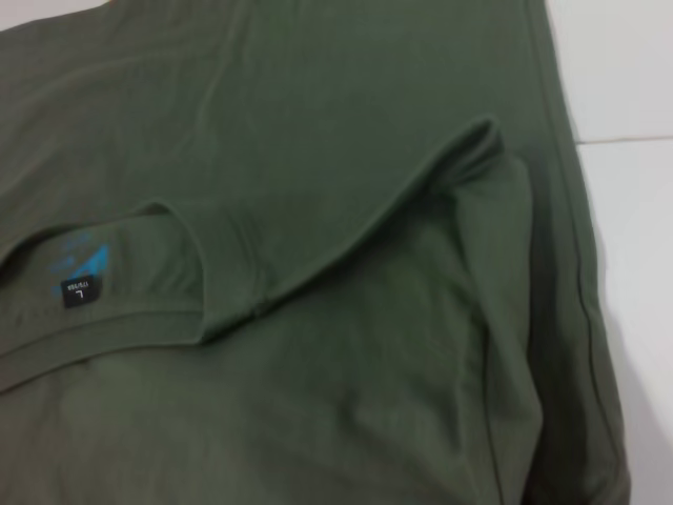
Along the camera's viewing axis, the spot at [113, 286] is 12.9 inches out.
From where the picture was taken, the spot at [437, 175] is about 11.3 inches away.
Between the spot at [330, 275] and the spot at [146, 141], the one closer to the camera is the spot at [330, 275].
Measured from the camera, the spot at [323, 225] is 12.3 inches away.
